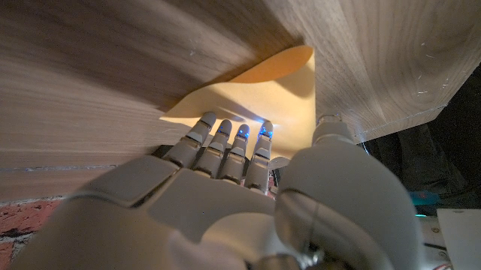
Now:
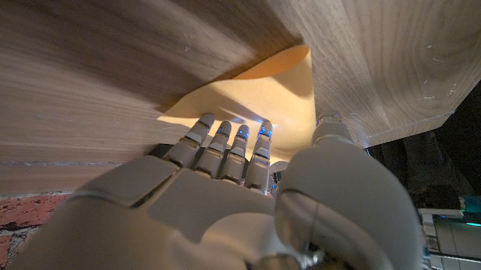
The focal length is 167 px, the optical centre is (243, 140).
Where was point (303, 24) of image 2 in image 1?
[303, 26]
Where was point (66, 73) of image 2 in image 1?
[73, 80]
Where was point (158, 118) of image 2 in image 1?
[160, 118]
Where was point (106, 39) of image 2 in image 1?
[113, 46]
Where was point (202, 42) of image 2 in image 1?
[206, 46]
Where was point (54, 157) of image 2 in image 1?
[56, 162]
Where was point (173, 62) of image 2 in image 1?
[177, 66]
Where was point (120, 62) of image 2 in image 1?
[126, 67]
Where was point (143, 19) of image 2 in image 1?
[151, 26]
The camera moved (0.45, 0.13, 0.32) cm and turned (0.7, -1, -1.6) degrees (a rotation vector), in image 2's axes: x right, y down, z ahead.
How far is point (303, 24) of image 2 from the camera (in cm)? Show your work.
In image 1: (303, 26)
Lens distortion: small, but non-square pixels can throw off triangulation
Estimated depth ≈ 8.6 cm
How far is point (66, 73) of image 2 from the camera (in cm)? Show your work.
In image 1: (73, 80)
Lens distortion: small, but non-square pixels can throw off triangulation
Estimated depth ≈ 8.5 cm
